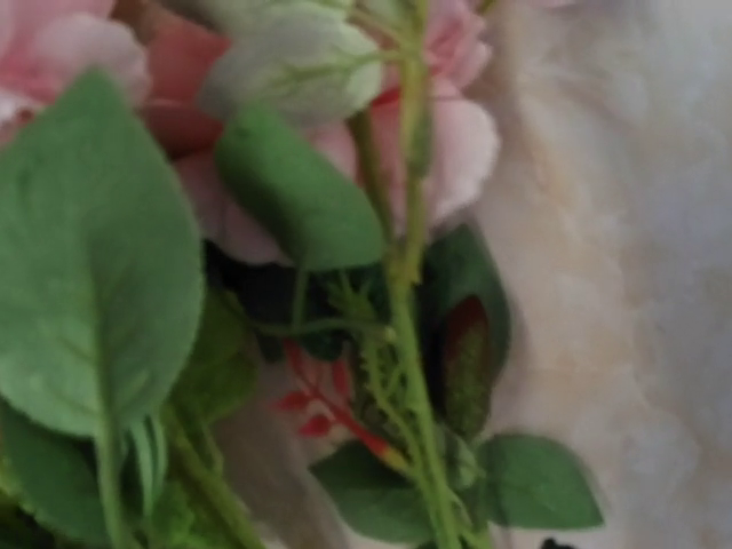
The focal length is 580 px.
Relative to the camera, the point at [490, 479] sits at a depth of 0.162m.
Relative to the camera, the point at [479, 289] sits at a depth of 0.146m.
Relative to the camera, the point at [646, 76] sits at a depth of 0.143m.
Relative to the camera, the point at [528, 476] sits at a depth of 0.162m.
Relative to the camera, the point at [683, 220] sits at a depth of 0.151m.
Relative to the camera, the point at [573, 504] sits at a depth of 0.161m.
